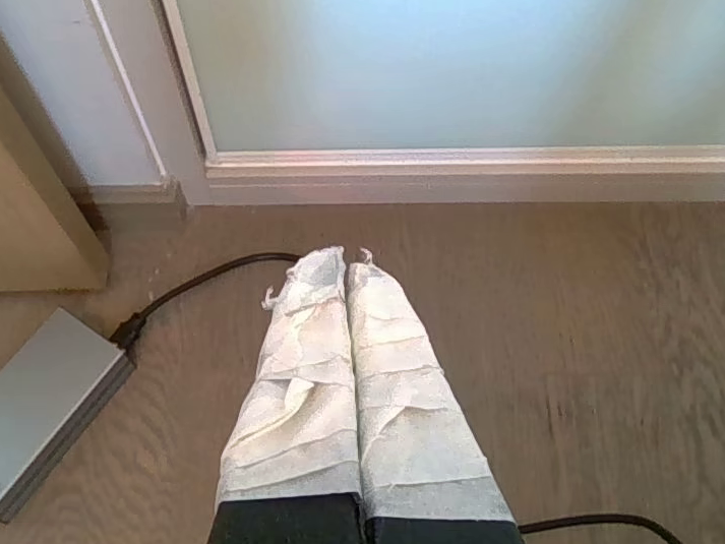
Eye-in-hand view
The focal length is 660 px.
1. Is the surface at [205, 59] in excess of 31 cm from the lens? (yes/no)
Yes.
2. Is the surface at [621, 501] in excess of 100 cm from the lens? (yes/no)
No.
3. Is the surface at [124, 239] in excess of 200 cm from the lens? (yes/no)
No.
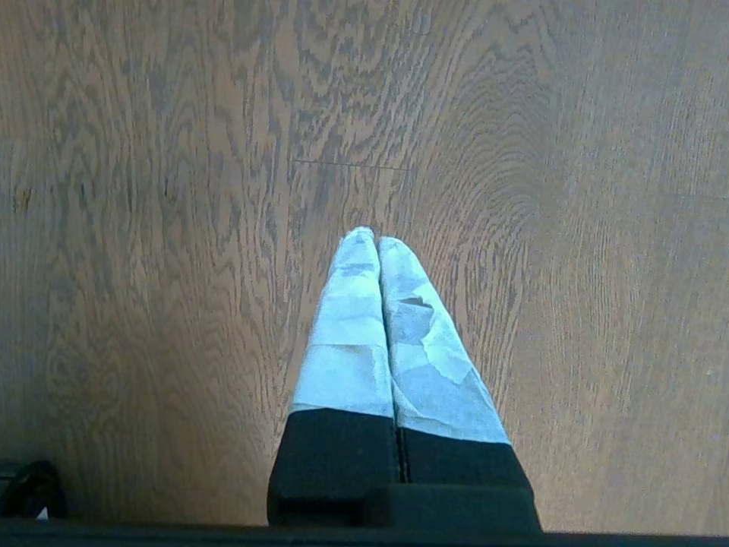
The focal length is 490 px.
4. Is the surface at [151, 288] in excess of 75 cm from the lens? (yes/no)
No.
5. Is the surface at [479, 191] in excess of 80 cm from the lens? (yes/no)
No.
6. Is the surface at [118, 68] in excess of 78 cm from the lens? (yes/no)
No.
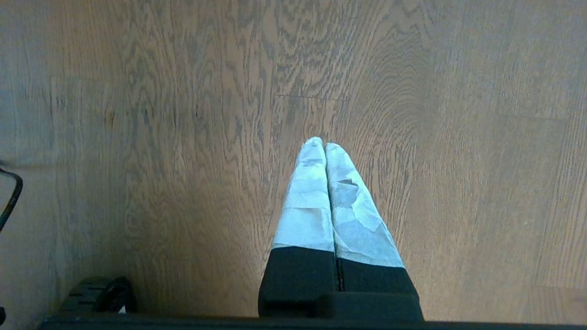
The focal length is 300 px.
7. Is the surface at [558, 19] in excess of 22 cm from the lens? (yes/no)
Yes.
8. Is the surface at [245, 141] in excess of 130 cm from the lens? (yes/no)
No.
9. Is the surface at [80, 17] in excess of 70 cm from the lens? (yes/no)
No.
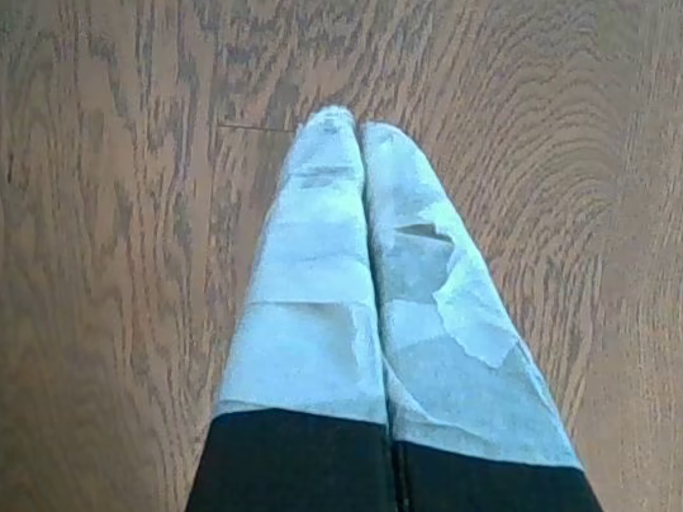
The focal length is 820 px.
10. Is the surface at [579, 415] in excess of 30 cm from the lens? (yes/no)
Yes.
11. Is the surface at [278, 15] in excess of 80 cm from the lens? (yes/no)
No.
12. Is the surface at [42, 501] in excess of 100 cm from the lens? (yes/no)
No.
